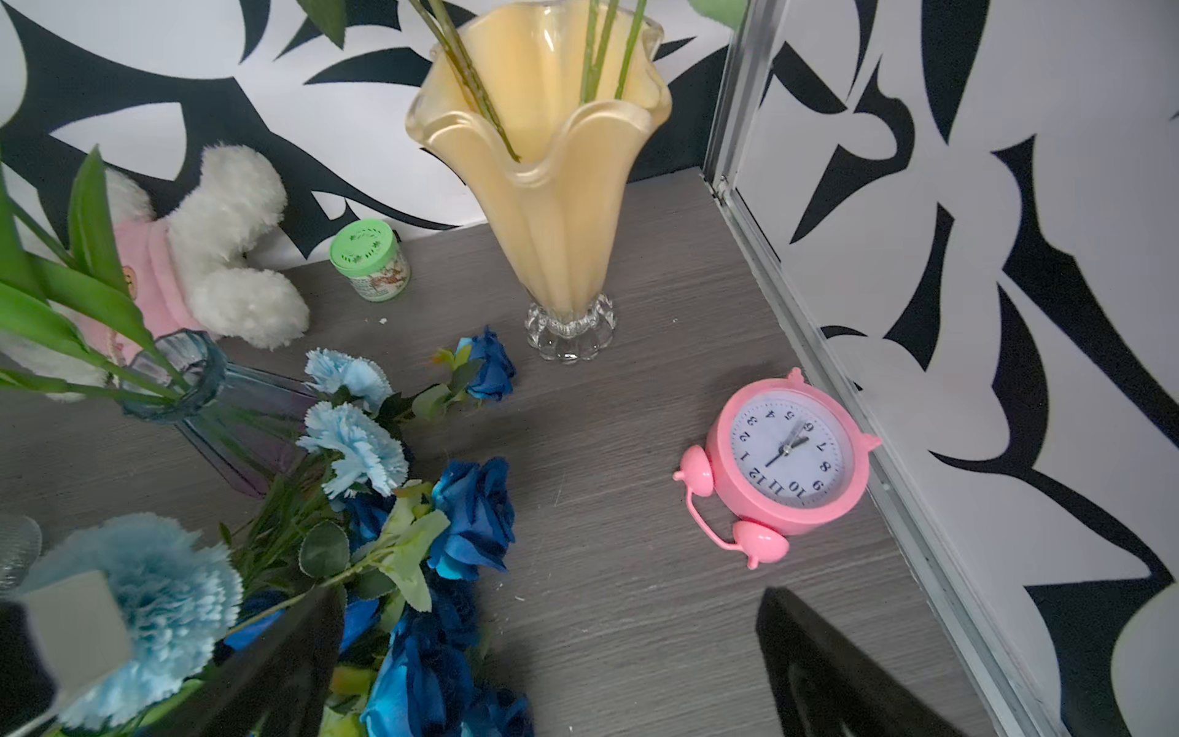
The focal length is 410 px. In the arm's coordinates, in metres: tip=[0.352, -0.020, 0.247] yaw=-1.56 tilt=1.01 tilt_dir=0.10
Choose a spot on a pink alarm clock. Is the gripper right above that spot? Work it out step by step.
Pink alarm clock: at (783, 462)
Going straight down, the gripper lands at: (612, 629)
Error right in the image ≈ 0.134 m
Error up in the image ≈ 0.102 m
Image right, in the arm's axes = (cos(yaw), sin(yaw)) = (cos(-1.56), sin(-1.56)) = (0.011, -1.000)
Image up, in the arm's axes = (-sin(yaw), cos(yaw)) = (1.000, 0.011)
Move = error right × image right + error up × image up = 0.134 × (0.011, -1.000) + 0.102 × (1.000, 0.011) = (0.103, -0.133) m
New position = tip + move = (0.352, -0.020) + (0.103, -0.133) = (0.455, -0.153) m
Distance to move = √(0.103² + (-0.133)²) = 0.168 m
Lined up (within 0.02 m)? 0.168 ≥ 0.02, so no
